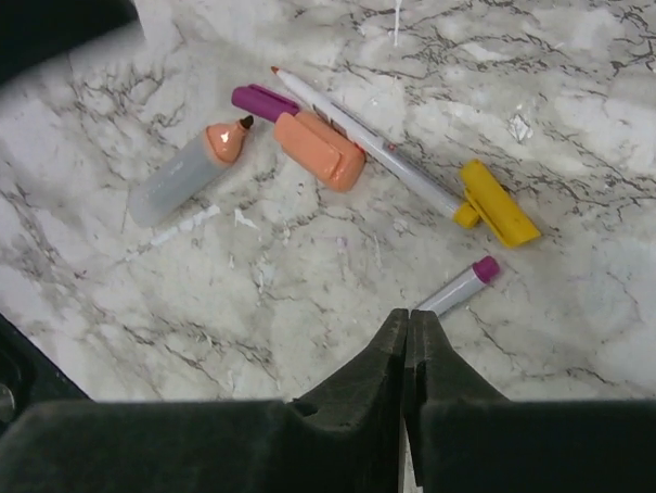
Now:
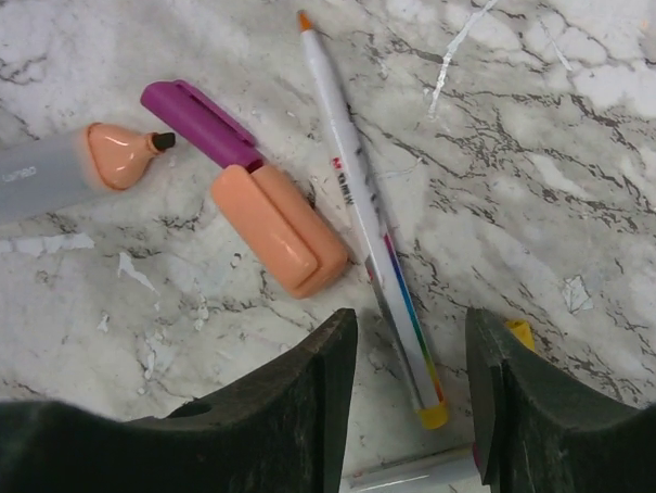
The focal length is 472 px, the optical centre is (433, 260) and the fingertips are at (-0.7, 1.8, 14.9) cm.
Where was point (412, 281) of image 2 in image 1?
[409, 160]
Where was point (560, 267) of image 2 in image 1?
[502, 113]
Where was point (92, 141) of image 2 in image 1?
[209, 135]
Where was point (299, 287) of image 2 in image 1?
[333, 176]
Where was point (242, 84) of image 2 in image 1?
[286, 74]
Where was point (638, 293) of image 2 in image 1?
[562, 111]
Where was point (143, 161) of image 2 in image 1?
[238, 139]
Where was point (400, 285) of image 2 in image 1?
[402, 164]
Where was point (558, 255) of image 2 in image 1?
[499, 105]
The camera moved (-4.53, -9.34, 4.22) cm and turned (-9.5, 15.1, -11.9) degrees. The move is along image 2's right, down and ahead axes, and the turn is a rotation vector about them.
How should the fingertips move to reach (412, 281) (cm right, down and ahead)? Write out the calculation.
Same point in image 1: (409, 160)
Lens distortion: small
Corrected for the turn = (409, 160) rotated by (9.5, -15.1, 11.9) degrees = (308, 51)
Disparity in y = 51 − 281 = -230 px
Pixels from centre = 51 − 260 = -209 px
Depth = (focal length × move down − pixels from centre × move ahead) / disparity = (472 × (-9.34) − (-209) × 4.22) / (-230) = (-4408.48 − (-881.98)) / (-230) = -3526.5 / (-230) = 15.3 cm
Right of the camera = (x − centre x) × depth / focal length = (412 − 433) × 15.3 / 472 = -0.7 cm
Down from the camera = (y − centre y) × depth / focal length = (281 − 260) × 15.3 / 472 = 0.7 cm
From the fingertips = (right, down, depth) − fingertips = (-0.7, 0.7, 15.3) − (-0.7, 1.8, 14.9) = (0.0, -1.1, 0.4) cm
Between the fingers? maybe
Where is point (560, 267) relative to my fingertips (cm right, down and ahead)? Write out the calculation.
Same point in image 1: (502, 113)
Lens distortion: small
Corrected for the turn = (502, 113) rotated by (9.5, -15.1, 11.9) degrees = (417, 30)
Disparity in y = 30 − 267 = -237 px
Pixels from centre = 30 − 260 = -230 px
Depth = (focal length × move down − pixels from centre × move ahead) / disparity = (472 × (-9.34) − (-230) × 4.22) / (-237) = (-4408.48 − (-970.6)) / (-237) = -3437.88 / (-237) = 14.5 cm
Right of the camera = (x − centre x) × depth / focal length = (560 − 433) × 14.5 / 472 = 3.9 cm
Down from the camera = (y − centre y) × depth / focal length = (267 − 260) × 14.5 / 472 = 0.2 cm
From the fingertips = (right, down, depth) − fingertips = (3.9, 0.2, 14.5) − (-0.7, 1.8, 14.9) = (4.6, -1.6, -0.4) cm
Between the fingers? maybe
